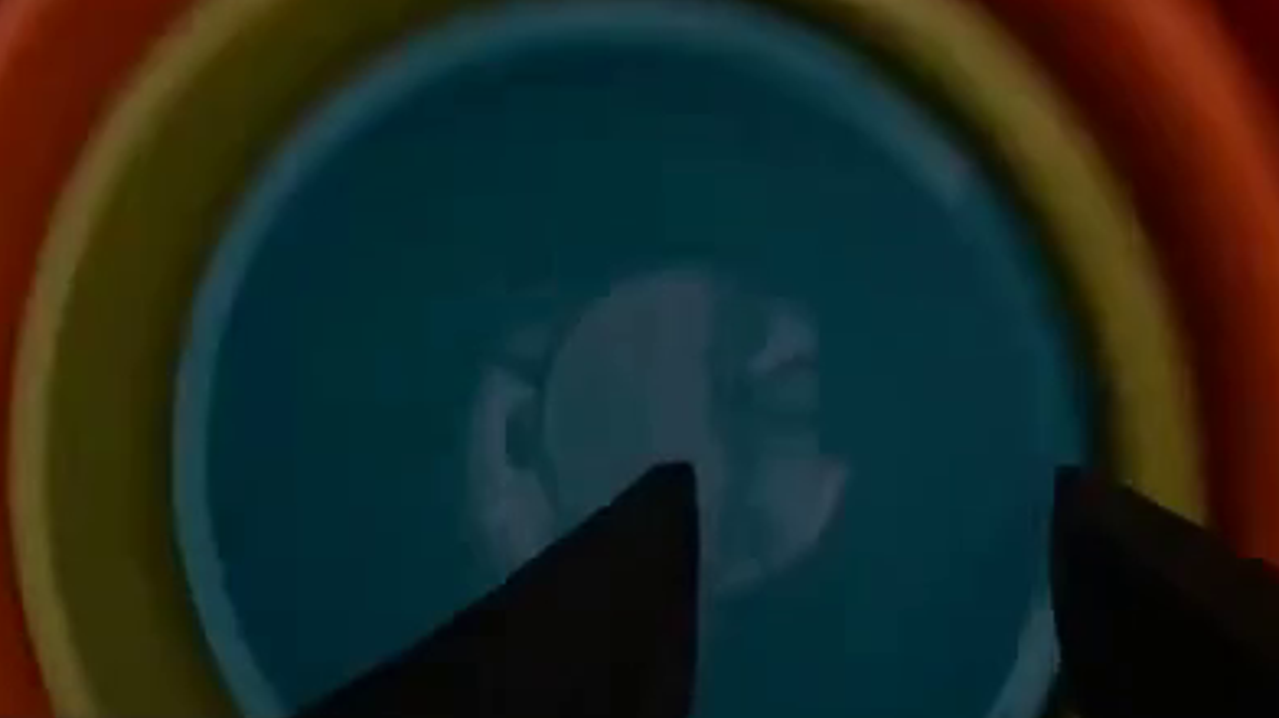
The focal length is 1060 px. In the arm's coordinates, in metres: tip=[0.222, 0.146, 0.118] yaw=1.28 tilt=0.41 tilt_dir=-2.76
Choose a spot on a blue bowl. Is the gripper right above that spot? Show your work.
Blue bowl: at (376, 442)
Going straight down, the gripper lands at: (935, 417)
Error right in the picture: about -0.106 m
Error up in the picture: about -0.010 m
Picture right, in the arm's axes = (cos(yaw), sin(yaw)) = (cos(1.28), sin(1.28)) = (0.287, 0.958)
Picture up, in the arm's axes = (-sin(yaw), cos(yaw)) = (-0.958, 0.287)
Move = error right * picture right + error up * picture up = -0.106 * (0.287, 0.958) + (-0.010) * (-0.958, 0.287) = (-0.021, -0.104) m
Target = tip + move = (0.222, 0.146) + (-0.021, -0.104) = (0.201, 0.042) m
Length of the move = sqrt((-0.021)^2 + (-0.104)^2) = 0.106 m
Lined up (within 0.02 m)? 0.106 >= 0.02, so no
